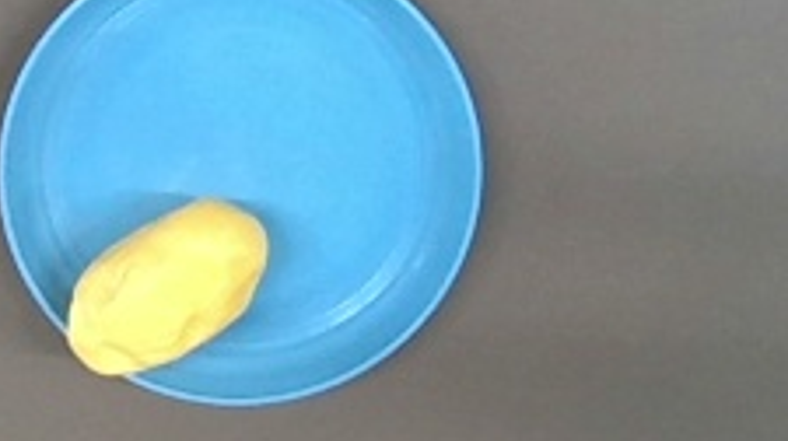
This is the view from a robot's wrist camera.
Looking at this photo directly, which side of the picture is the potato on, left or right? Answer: left
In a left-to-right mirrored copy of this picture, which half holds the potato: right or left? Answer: right
